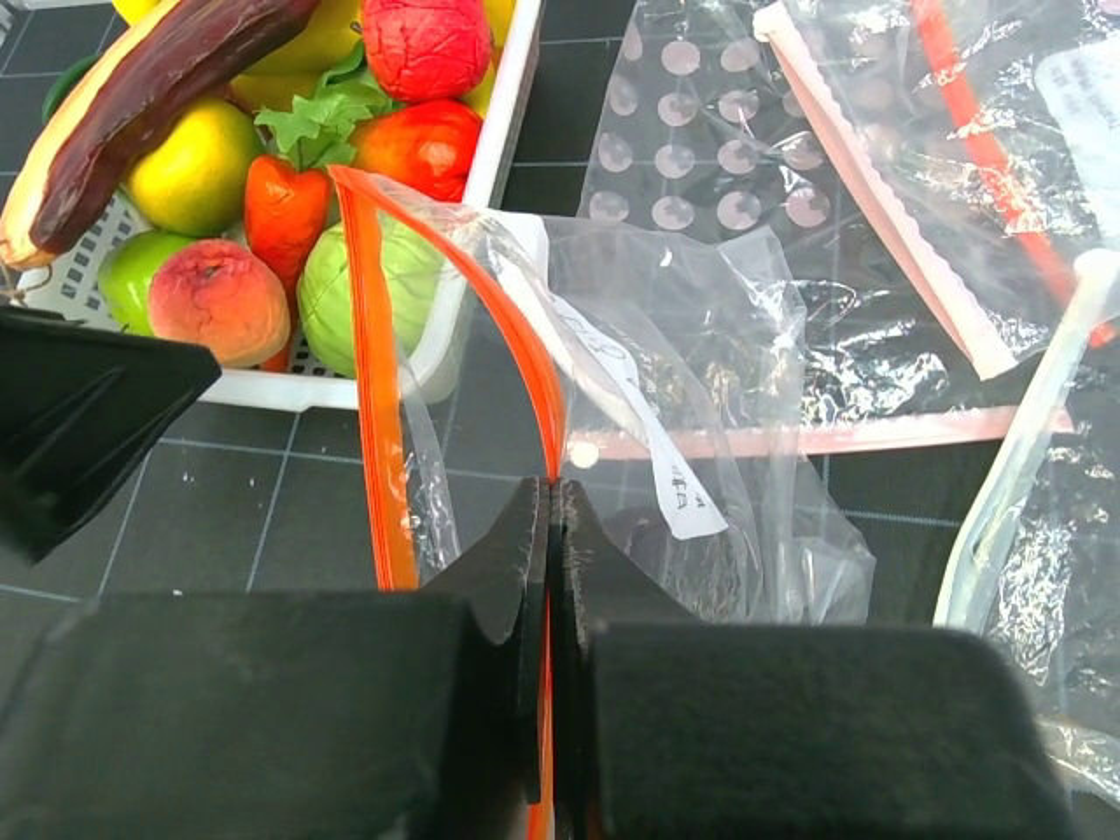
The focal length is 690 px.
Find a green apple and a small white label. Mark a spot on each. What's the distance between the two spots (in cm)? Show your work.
Green apple: pixel (126, 272), depth ≈ 36.5 cm
Small white label: pixel (1075, 79), depth ≈ 34.7 cm
Gap across the image ≈ 50.6 cm
Depth gap = 36.5 − 34.7 = 1.8 cm
Straight-line distance = √(gap across the image² + depth gap²) = √(50.6² + 1.8²) = 50.6 cm
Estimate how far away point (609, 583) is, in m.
0.09
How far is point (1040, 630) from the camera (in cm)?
30.7
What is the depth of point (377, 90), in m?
0.35
